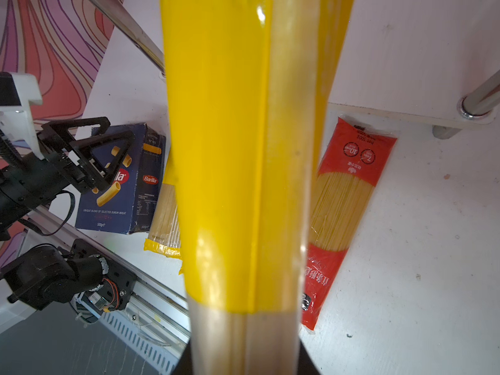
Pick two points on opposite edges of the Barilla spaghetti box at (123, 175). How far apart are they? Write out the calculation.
True size ≈ 19.5 cm
Edges: (111, 231), (135, 124)
Size in pixels = √((135 − 111)² + (231 − 124)²) = 110 px
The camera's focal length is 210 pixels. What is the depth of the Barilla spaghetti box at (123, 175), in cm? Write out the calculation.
Distance = focal length × true size / size in pixels = 210 × 19.5 / 110 = 37.2 cm
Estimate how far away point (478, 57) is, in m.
0.247
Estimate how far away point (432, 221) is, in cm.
29.1
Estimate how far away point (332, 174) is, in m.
0.317
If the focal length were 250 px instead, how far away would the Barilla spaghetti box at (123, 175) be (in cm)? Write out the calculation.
Distance = focal length × true size / size in pixels = 250 × 19.5 / 110 = 44.3 cm
